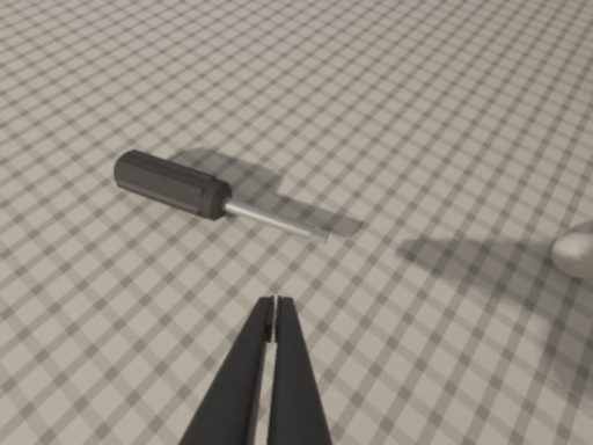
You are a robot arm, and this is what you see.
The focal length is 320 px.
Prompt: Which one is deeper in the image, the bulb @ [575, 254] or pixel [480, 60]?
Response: Pixel [480, 60] is deeper.

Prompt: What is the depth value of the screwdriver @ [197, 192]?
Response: 182 mm or so.

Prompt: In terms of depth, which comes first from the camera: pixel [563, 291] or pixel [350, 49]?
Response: Pixel [563, 291], by the look of it.

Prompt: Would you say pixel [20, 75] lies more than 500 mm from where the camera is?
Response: Nope.

